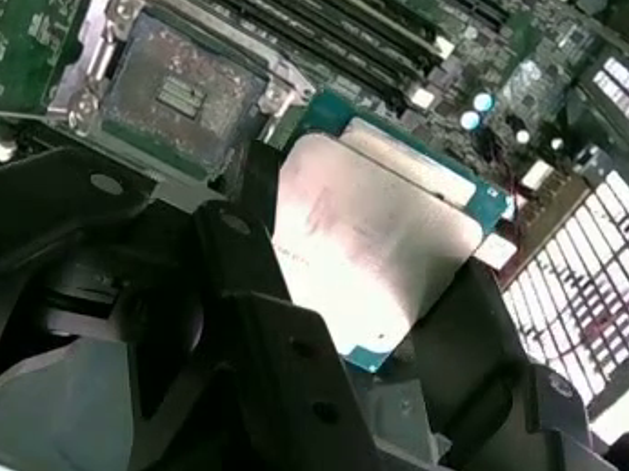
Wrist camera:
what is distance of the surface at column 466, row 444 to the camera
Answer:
~5.0 in
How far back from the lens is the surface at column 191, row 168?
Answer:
~13.2 in
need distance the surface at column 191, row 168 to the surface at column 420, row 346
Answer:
~8.0 in
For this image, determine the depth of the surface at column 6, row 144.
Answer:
~12.5 in
